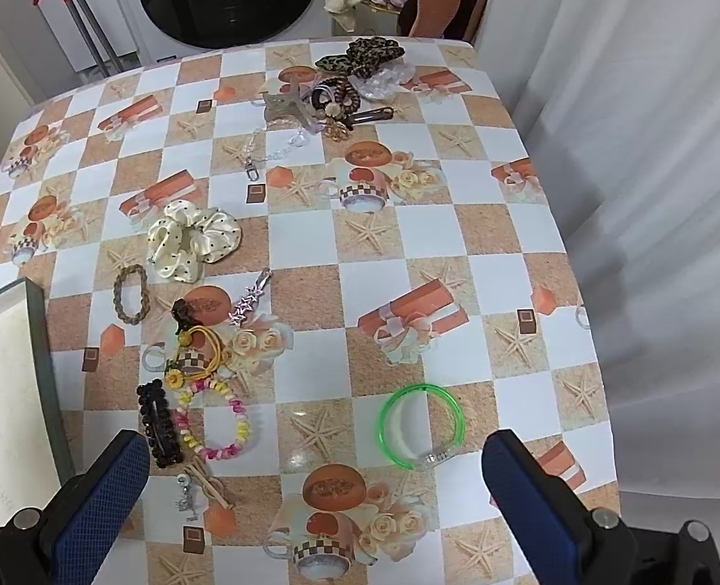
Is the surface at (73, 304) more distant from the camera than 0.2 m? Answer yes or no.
Yes.
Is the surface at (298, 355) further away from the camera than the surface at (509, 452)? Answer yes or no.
Yes.
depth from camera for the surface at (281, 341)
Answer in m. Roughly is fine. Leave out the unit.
0.35
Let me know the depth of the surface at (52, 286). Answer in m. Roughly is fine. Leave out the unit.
0.36
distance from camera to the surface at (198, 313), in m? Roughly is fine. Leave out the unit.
0.36
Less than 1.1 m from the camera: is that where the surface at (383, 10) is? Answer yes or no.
Yes.
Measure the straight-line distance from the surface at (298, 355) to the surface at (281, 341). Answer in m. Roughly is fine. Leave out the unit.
0.02
